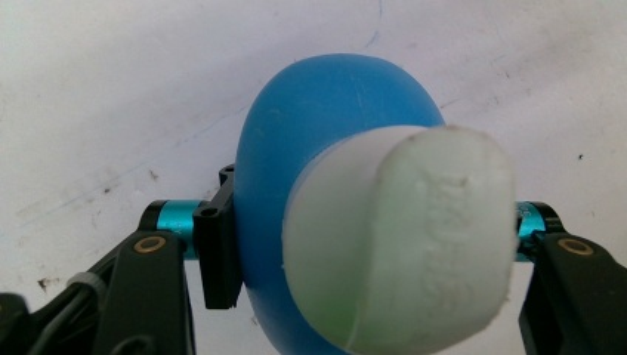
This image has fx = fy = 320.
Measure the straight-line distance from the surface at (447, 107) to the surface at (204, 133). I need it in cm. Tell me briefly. Looks like 17.7 cm.
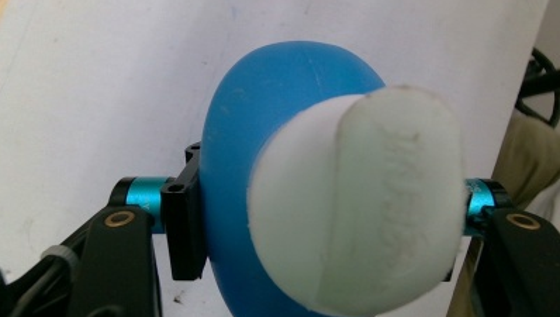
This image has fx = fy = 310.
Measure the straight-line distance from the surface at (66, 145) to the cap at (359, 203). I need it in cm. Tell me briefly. Looks like 31.3 cm.
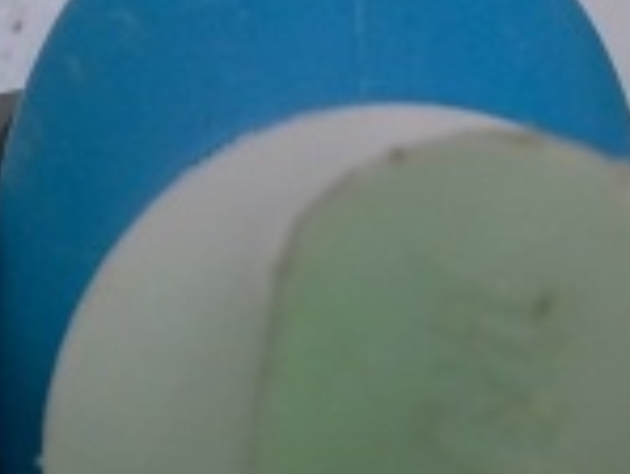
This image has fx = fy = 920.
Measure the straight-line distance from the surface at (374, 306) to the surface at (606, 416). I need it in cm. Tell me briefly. Looks like 1.7 cm.
